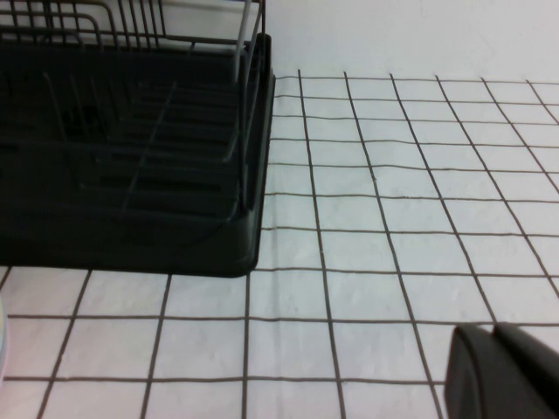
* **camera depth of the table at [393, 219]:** 41.0 centimeters
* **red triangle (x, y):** not in this picture
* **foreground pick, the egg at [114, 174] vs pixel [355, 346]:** not visible
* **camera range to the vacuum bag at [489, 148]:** not found
